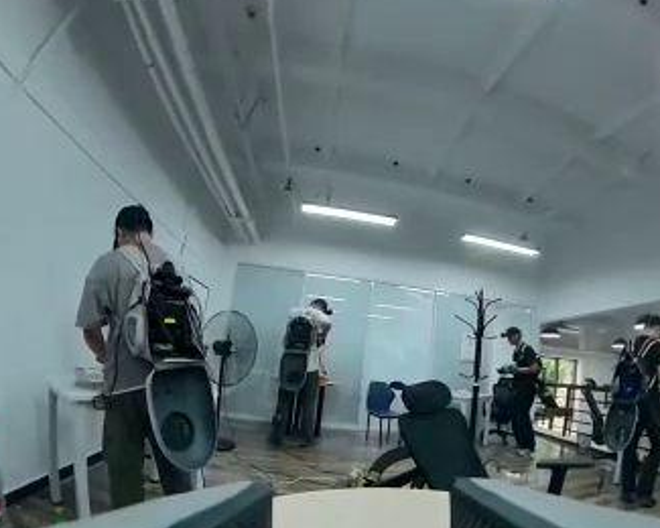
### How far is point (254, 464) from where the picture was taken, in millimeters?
2412

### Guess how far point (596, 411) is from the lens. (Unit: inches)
105.4

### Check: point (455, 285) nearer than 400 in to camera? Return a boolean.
True

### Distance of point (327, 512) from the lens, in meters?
0.499

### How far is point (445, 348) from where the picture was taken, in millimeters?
4670

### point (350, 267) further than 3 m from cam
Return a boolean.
True

